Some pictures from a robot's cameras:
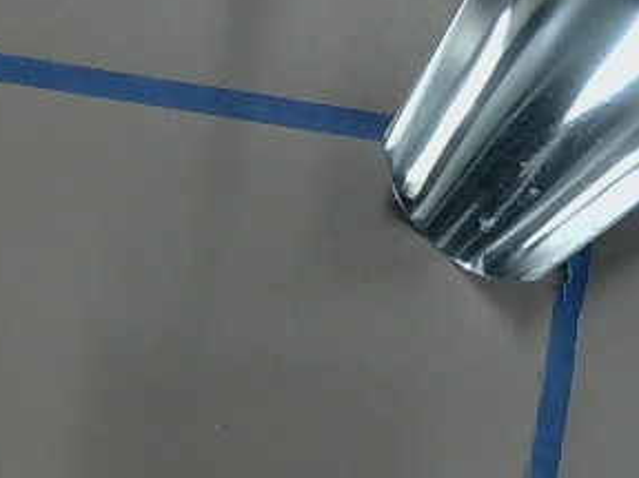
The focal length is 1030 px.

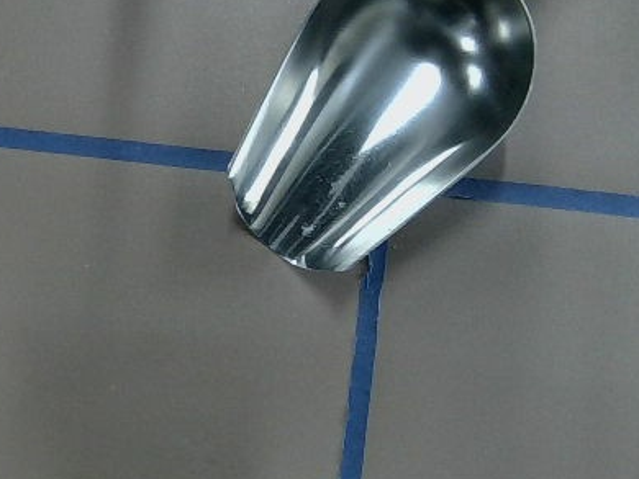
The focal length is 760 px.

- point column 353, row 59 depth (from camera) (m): 0.34
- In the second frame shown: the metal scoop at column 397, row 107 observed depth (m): 0.34
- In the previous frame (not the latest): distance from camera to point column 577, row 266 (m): 0.35
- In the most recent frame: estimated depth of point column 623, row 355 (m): 0.35
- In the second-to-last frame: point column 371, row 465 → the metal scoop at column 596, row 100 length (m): 0.14
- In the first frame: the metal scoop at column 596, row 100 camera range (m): 0.33
